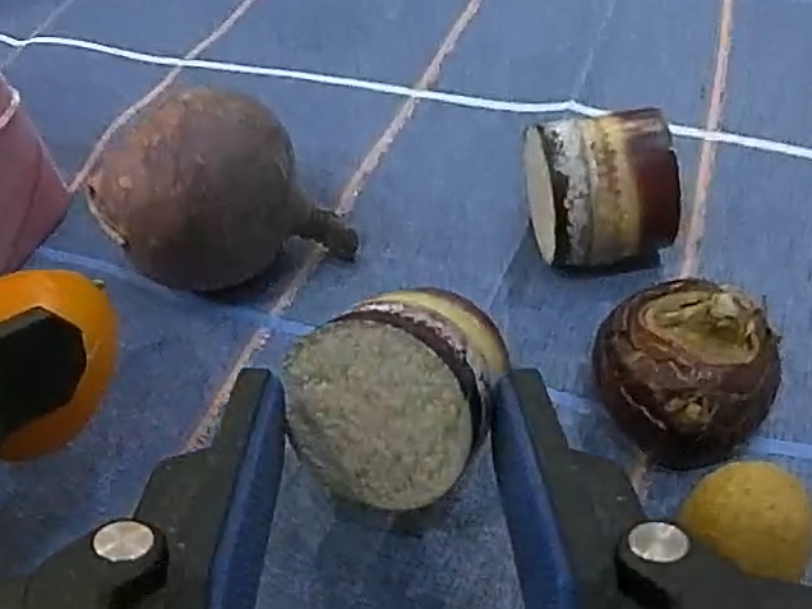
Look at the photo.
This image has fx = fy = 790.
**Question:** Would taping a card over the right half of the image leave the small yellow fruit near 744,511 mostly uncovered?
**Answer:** no

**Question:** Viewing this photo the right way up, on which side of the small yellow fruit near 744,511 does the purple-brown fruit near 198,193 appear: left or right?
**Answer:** left

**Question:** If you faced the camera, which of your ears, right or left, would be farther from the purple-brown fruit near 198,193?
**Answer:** left

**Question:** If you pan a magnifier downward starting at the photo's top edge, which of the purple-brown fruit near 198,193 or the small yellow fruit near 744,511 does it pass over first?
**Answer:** the purple-brown fruit

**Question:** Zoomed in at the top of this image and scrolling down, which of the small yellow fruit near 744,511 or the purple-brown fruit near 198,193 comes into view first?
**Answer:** the purple-brown fruit

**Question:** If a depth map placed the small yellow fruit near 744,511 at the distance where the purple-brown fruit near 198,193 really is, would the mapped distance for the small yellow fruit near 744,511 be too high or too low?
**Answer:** too high

